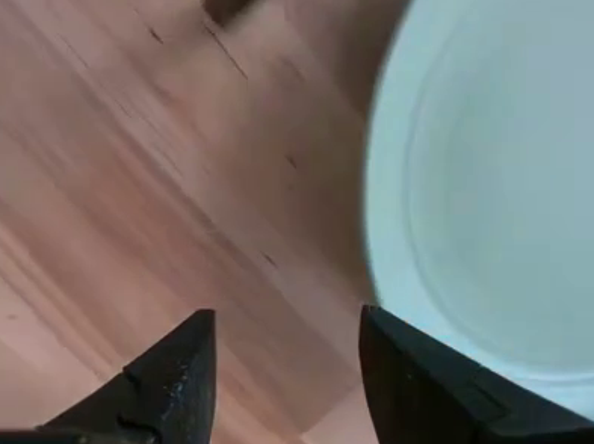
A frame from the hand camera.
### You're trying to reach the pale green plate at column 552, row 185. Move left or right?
Right.

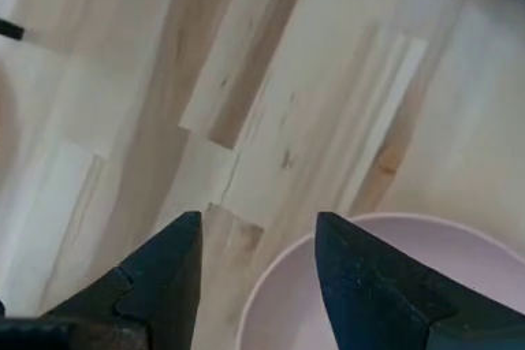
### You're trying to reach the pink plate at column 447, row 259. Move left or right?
Right.

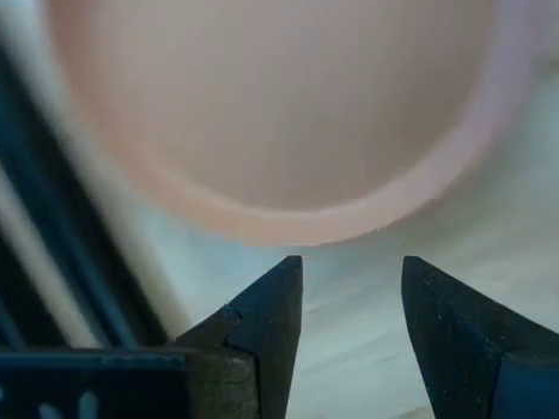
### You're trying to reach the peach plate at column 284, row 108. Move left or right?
Left.

